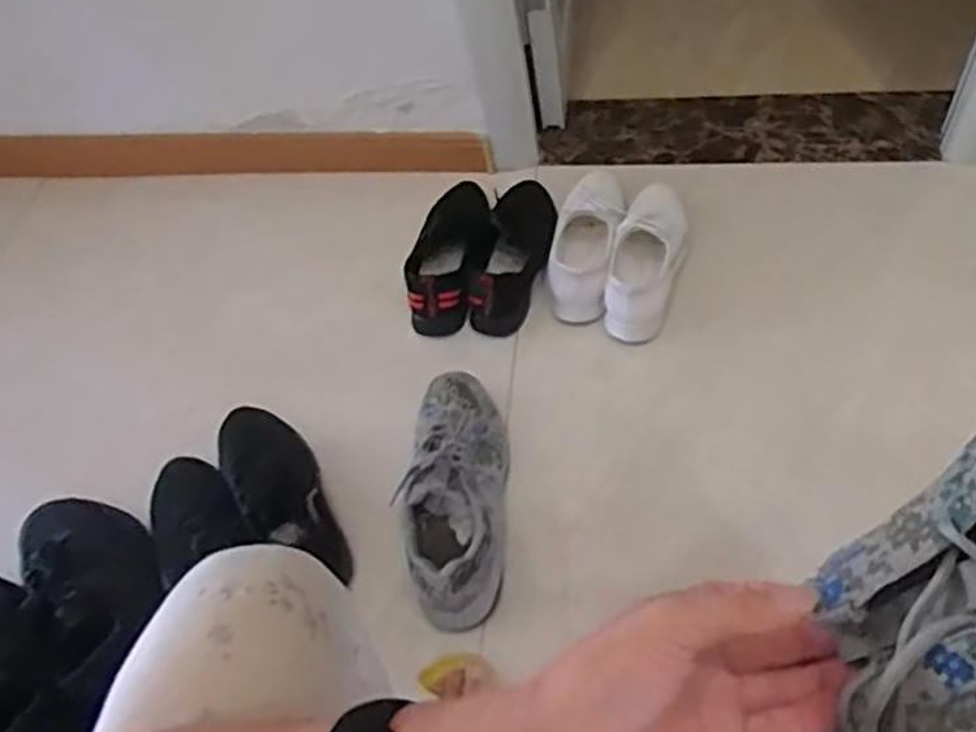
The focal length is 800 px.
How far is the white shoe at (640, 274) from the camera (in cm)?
108.6
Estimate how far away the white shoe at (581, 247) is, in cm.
111.5
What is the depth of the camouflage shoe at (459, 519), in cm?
88.7
